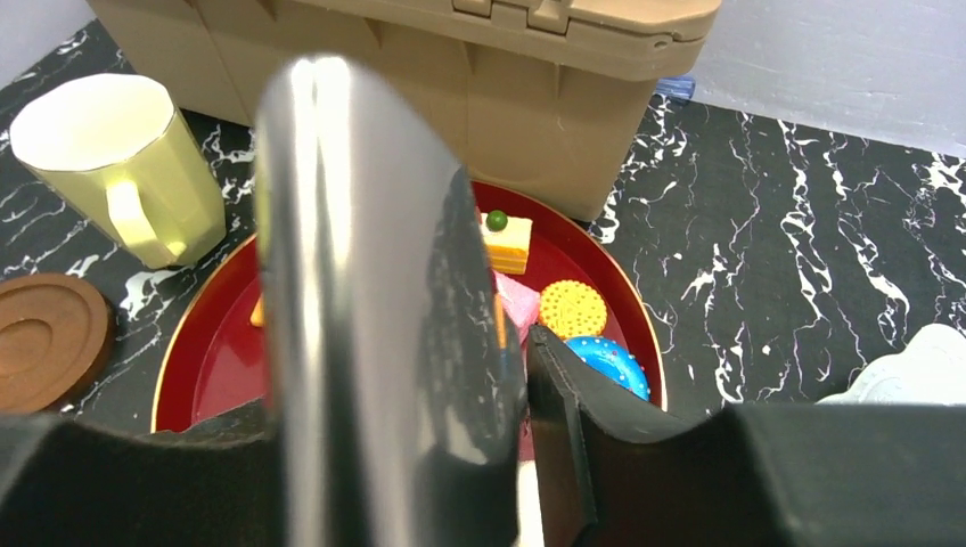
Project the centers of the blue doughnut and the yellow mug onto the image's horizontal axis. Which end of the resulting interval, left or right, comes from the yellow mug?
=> Left
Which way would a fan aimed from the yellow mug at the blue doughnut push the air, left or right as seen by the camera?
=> Right
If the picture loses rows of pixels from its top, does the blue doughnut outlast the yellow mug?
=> Yes
